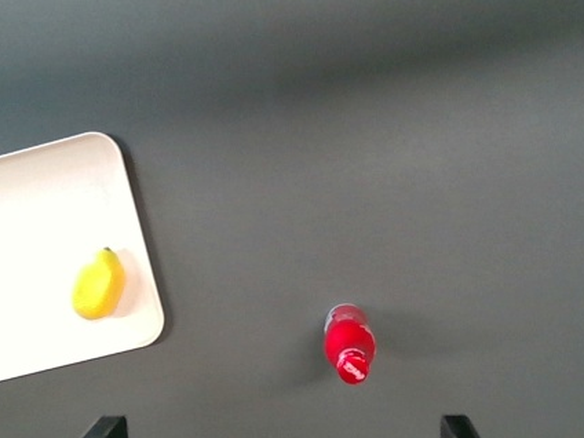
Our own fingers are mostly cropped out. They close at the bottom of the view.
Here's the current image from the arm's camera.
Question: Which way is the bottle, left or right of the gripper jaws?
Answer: Right.

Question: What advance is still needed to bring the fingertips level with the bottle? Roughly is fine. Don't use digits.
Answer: Thirty-four centimetres.

